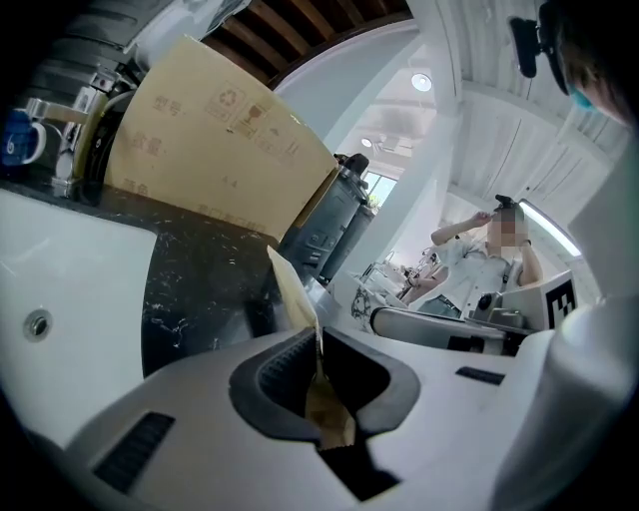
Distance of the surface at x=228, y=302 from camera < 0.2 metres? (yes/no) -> yes
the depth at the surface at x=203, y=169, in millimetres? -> approximately 233 millimetres
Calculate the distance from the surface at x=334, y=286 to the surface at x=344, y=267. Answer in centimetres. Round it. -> approximately 53 centimetres
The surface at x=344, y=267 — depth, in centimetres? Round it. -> approximately 132 centimetres
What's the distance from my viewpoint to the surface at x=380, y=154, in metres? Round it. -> approximately 4.63 metres
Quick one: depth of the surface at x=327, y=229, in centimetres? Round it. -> approximately 105 centimetres
